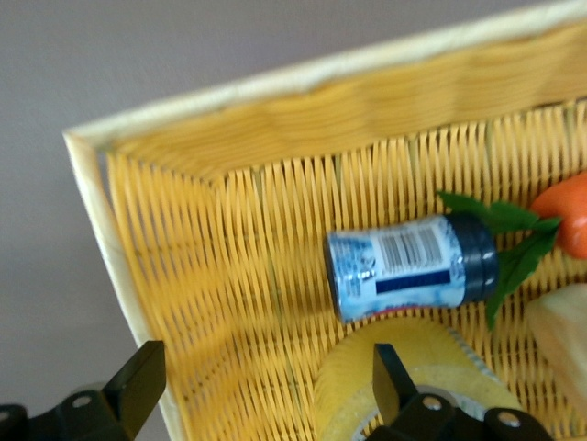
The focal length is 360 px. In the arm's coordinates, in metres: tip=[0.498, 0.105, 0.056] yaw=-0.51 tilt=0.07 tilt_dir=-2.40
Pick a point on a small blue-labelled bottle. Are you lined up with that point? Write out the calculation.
Small blue-labelled bottle: pixel (413, 266)
Spot straight below the gripper: (278, 305)
Offset right in the image ≈ 0.066 m
Offset up in the image ≈ 0.037 m
Image right, in the arm's axes = (cos(yaw), sin(yaw)) = (cos(-0.51), sin(-0.51)) = (0.873, -0.488)
Image up, in the arm's axes = (-sin(yaw), cos(yaw)) = (0.488, 0.873)
Move = offset right * image right + offset up * image up = 0.066 * (0.873, -0.488) + 0.037 * (0.488, 0.873) = (0.076, 0.000) m
New position = tip + move = (0.498, 0.105) + (0.076, 0.000) = (0.574, 0.105) m
Length of the move = sqrt(0.076^2 + 0.000^2) = 0.076 m
Lined up (within 0.02 m)? 0.076 >= 0.02, so no
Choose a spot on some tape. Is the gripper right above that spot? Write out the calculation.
Tape: pixel (413, 363)
Spot straight below the gripper: (278, 305)
Offset right in the image ≈ 0.069 m
Offset up in the image ≈ -0.013 m
Image right, in the arm's axes = (cos(yaw), sin(yaw)) = (cos(-0.51), sin(-0.51)) = (0.873, -0.488)
Image up, in the arm's axes = (-sin(yaw), cos(yaw)) = (0.488, 0.873)
Move = offset right * image right + offset up * image up = 0.069 * (0.873, -0.488) + (-0.013) * (0.488, 0.873) = (0.054, -0.045) m
New position = tip + move = (0.498, 0.105) + (0.054, -0.045) = (0.552, 0.060) m
Length of the move = sqrt(0.054^2 + (-0.045)^2) = 0.070 m
Lined up (within 0.02 m)? 0.070 >= 0.02, so no
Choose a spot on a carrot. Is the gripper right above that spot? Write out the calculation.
Carrot: pixel (564, 216)
Spot straight below the gripper: (278, 305)
Offset right in the image ≈ 0.144 m
Offset up in the image ≈ 0.058 m
Image right, in the arm's axes = (cos(yaw), sin(yaw)) = (cos(-0.51), sin(-0.51)) = (0.873, -0.488)
Image up, in the arm's axes = (-sin(yaw), cos(yaw)) = (0.488, 0.873)
Move = offset right * image right + offset up * image up = 0.144 * (0.873, -0.488) + 0.058 * (0.488, 0.873) = (0.154, -0.020) m
New position = tip + move = (0.498, 0.105) + (0.154, -0.020) = (0.652, 0.085) m
Length of the move = sqrt(0.154^2 + (-0.020)^2) = 0.155 m
Lined up (within 0.02 m)? 0.155 >= 0.02, so no
